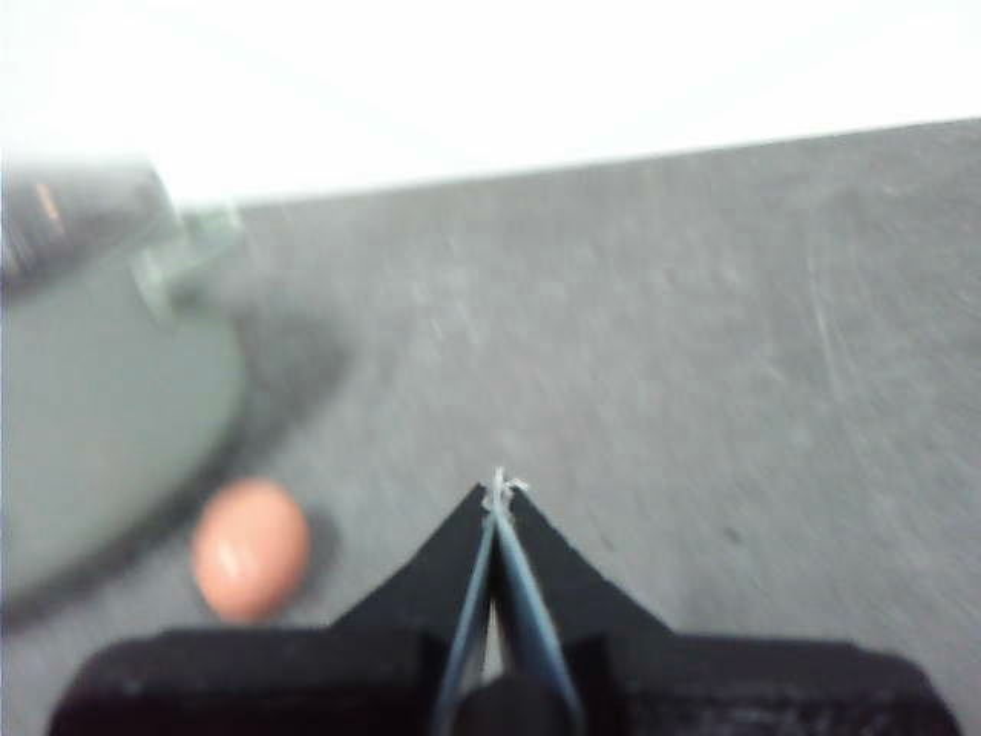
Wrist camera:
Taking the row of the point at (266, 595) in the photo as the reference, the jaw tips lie above it.
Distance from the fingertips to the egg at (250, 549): 181 mm.
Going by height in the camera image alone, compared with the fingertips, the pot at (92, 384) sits higher.
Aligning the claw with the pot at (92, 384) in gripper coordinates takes 168 mm left and 38 mm down.
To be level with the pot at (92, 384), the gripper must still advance 149 mm.
